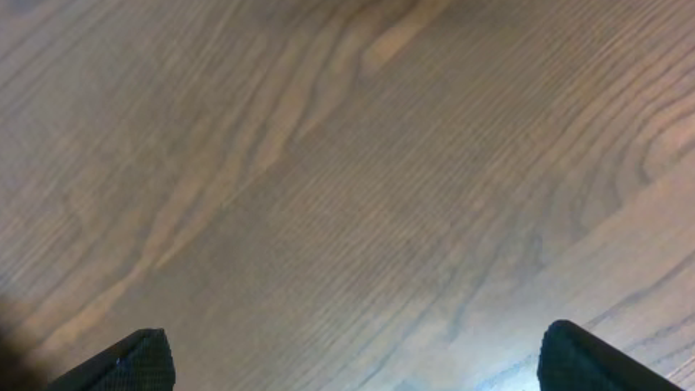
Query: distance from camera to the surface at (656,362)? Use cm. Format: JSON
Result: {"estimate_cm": 29.3}
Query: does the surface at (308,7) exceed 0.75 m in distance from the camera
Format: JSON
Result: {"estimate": false}
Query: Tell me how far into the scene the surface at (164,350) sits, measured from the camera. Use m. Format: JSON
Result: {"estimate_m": 0.097}
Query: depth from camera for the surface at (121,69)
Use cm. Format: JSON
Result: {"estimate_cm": 38.5}
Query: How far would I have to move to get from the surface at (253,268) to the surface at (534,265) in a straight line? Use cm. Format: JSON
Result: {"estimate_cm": 20.1}
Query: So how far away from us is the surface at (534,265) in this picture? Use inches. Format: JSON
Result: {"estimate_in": 12.2}
